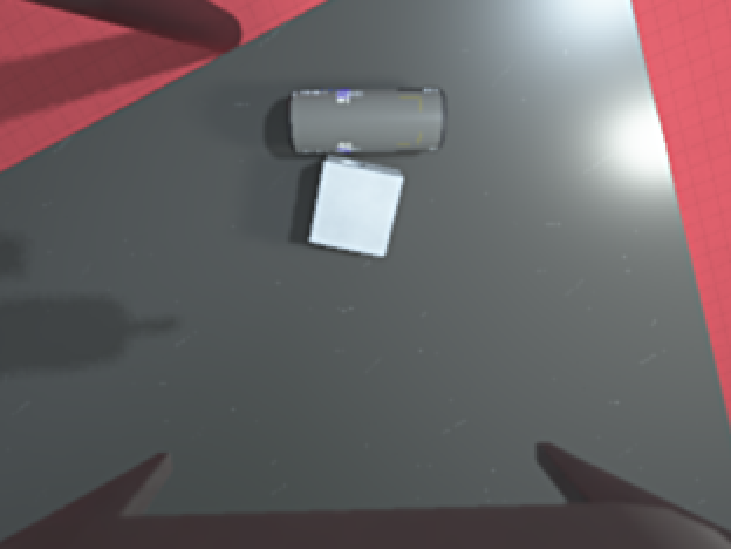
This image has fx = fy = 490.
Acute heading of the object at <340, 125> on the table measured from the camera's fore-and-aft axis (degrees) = 89°
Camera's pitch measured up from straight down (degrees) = 21°
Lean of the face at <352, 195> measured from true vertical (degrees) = 90°
